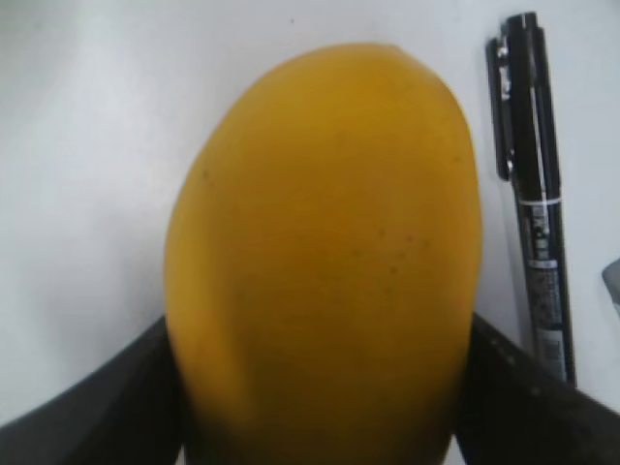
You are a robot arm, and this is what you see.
1. camera to the spot at <322, 310> distance pls
Roughly is fine.
Around 76 millimetres
2. What is the depth value of the pen located at <532, 174>? Roughly is fine.
Around 127 millimetres
3. How far is it from the mango located at <325, 252> over to the pen located at <532, 174>? Roughly is fine.
Around 77 millimetres
4. Which one is closer to the lens, the mango located at <325, 252> or the spot at <95, 37>, in this image?
The mango located at <325, 252>
5. Depth reading at the spot at <85, 395>? Roughly is fine.
Around 78 millimetres
6. The spot at <577, 387>: less than 64 millimetres from camera? (yes/no)
No
7. I'd like the distance from the camera to the spot at <139, 221>. Roughly is fine.
Around 125 millimetres
8. The spot at <297, 237> is how far from the camera? Roughly is fine.
Around 77 millimetres
